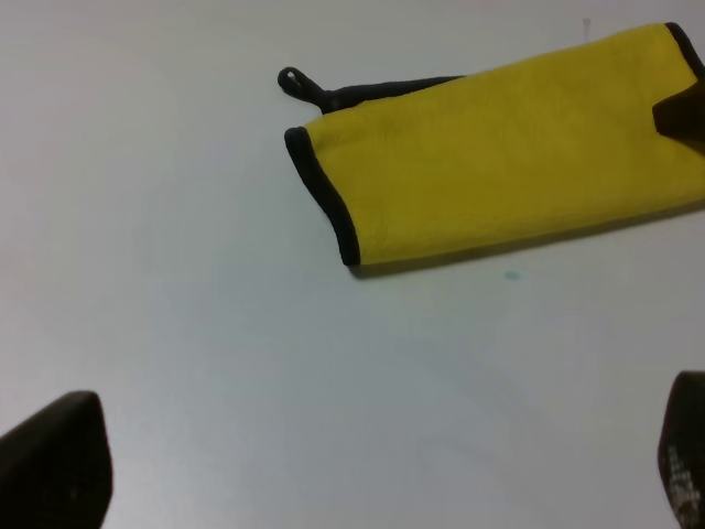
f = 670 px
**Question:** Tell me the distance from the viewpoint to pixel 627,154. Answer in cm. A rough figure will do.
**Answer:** About 39 cm

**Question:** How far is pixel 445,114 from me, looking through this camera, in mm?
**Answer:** About 411 mm

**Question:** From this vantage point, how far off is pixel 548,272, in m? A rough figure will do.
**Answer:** About 0.39 m

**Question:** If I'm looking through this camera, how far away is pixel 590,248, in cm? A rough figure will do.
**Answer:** About 40 cm

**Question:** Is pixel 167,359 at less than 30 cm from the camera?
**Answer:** No

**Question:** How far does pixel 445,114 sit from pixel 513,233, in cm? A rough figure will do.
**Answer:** About 9 cm

